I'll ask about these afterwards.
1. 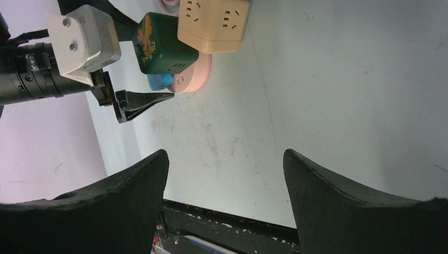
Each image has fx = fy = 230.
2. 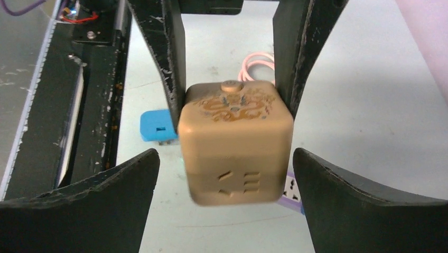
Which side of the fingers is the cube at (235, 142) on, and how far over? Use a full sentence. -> Measured left/right from the fingertips, the cube at (235, 142) sits 0.5 cm to the right.
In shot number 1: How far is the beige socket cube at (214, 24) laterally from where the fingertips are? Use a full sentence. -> Taken left-right from the claw, the beige socket cube at (214, 24) is located 1.1 cm to the left.
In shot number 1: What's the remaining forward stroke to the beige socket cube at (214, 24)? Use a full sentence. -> The fingertips would draw level with the beige socket cube at (214, 24) after a forward move of 14.0 cm.
